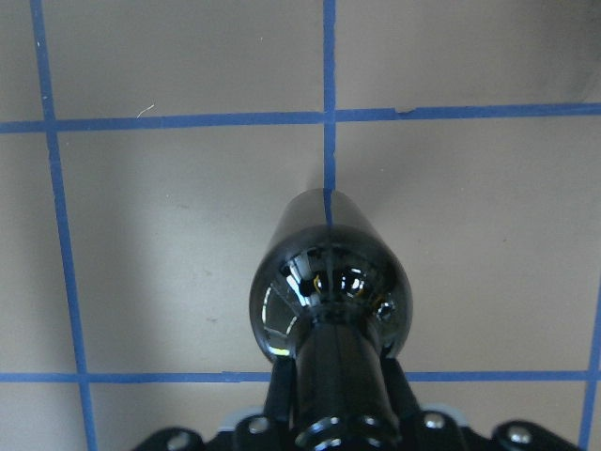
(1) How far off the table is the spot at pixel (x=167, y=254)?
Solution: 0.0 cm.
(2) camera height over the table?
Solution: 37.6 cm.
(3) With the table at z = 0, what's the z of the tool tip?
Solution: 23.1 cm.
